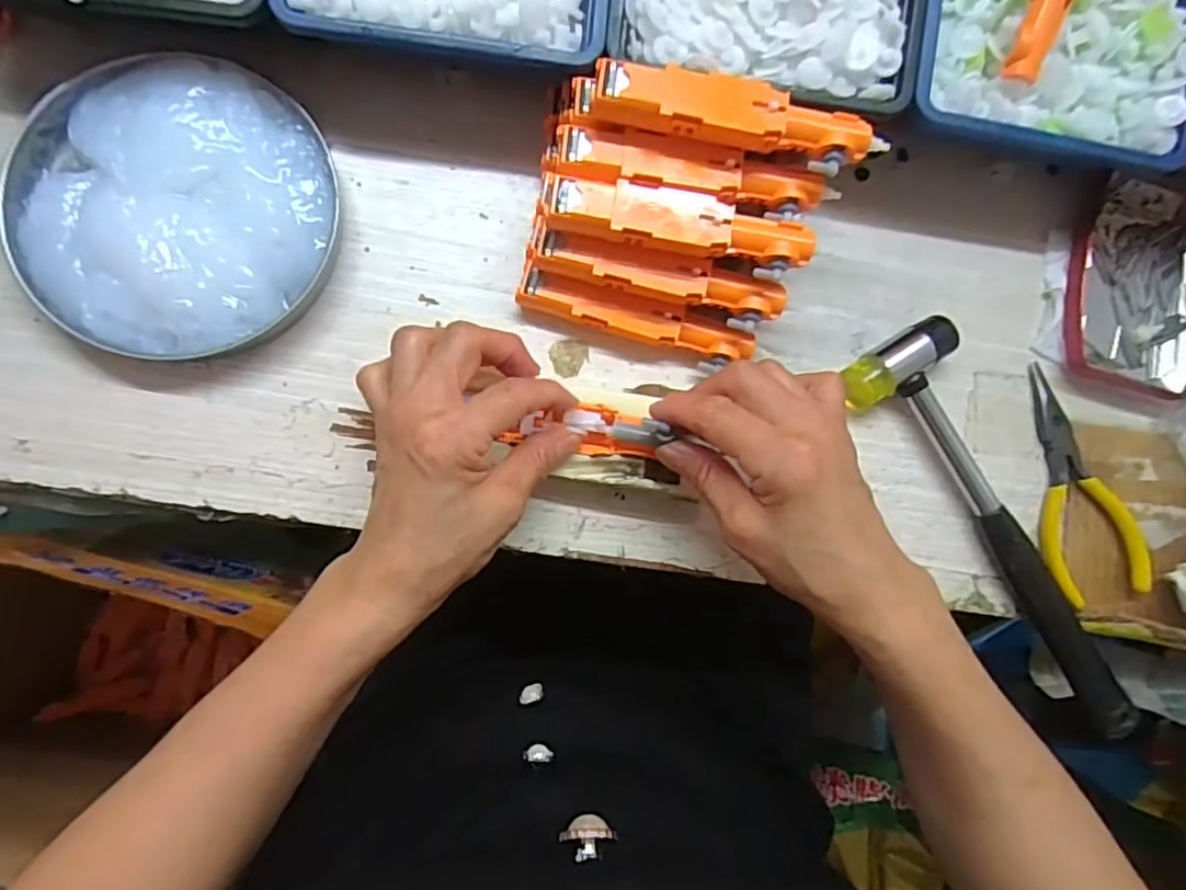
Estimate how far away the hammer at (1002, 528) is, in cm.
34.5
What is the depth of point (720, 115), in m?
0.28
